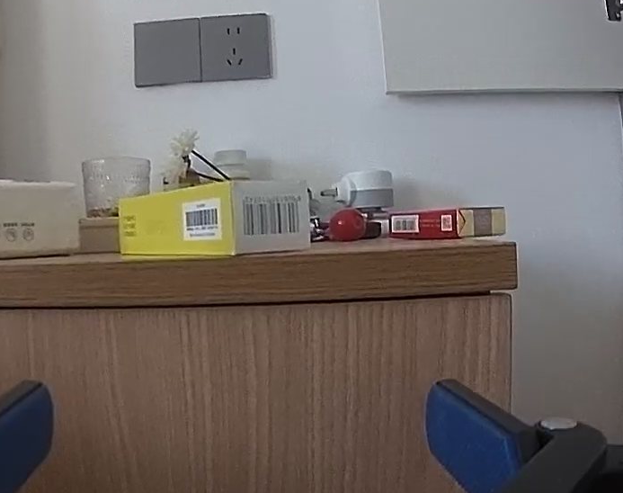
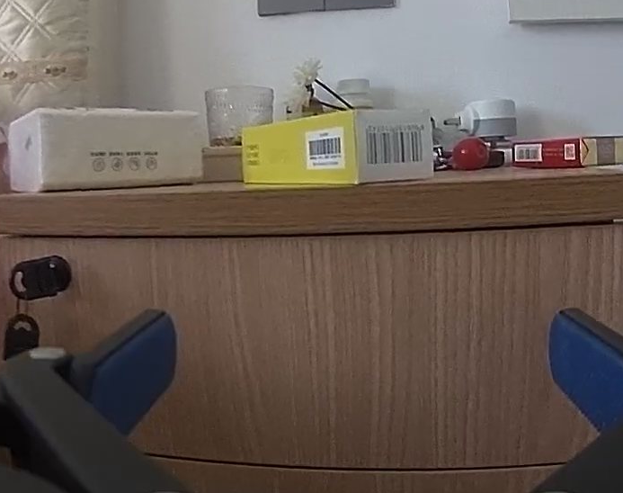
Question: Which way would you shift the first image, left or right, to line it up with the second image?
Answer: right

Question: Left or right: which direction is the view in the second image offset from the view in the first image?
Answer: left

